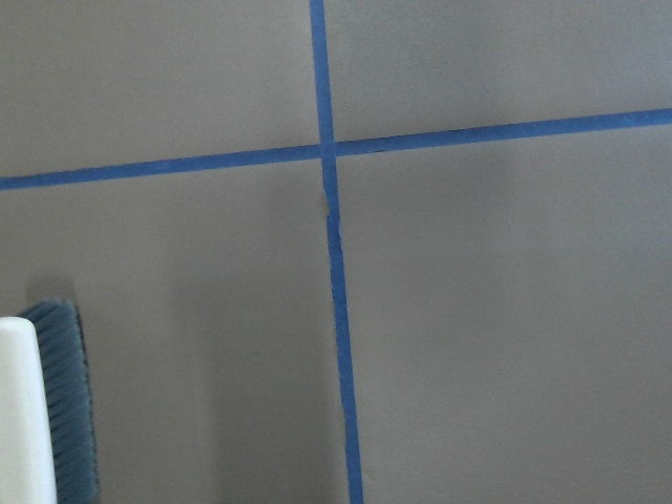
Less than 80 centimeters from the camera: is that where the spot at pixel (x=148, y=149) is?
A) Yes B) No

A) Yes

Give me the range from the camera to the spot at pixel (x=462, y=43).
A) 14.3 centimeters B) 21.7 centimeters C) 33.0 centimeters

C) 33.0 centimeters

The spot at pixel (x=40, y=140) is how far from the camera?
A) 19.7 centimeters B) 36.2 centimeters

B) 36.2 centimeters

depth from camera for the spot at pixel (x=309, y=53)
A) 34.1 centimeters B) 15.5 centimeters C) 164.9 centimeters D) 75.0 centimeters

A) 34.1 centimeters

